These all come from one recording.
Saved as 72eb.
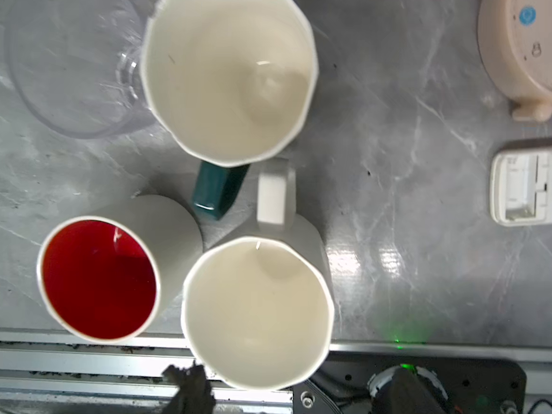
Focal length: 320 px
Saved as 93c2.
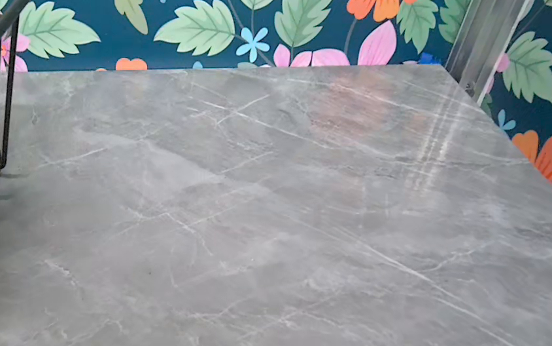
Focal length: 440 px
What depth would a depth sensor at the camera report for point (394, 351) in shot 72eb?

around 28.1 centimeters

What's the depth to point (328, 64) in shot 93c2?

around 50.1 centimeters

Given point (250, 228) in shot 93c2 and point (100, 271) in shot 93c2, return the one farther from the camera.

point (250, 228) in shot 93c2

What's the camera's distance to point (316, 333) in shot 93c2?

around 22.0 centimeters

